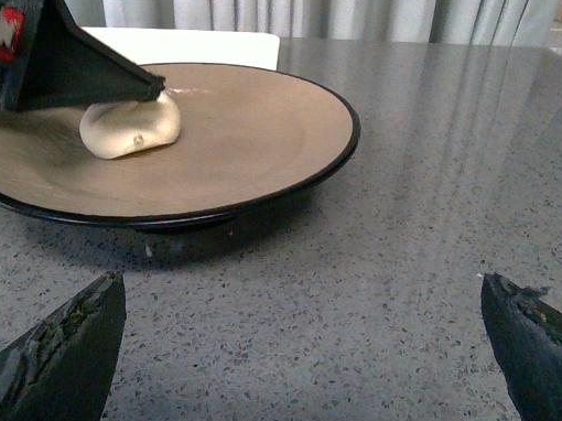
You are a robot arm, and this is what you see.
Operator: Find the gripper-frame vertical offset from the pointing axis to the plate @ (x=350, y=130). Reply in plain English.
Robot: The gripper should go 2.3 cm down.
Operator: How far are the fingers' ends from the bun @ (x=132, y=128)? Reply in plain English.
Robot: Something like 18.3 cm.
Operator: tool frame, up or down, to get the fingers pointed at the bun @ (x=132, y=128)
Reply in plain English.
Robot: Shift down.
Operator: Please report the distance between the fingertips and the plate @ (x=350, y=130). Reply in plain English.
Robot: approx 15.4 cm
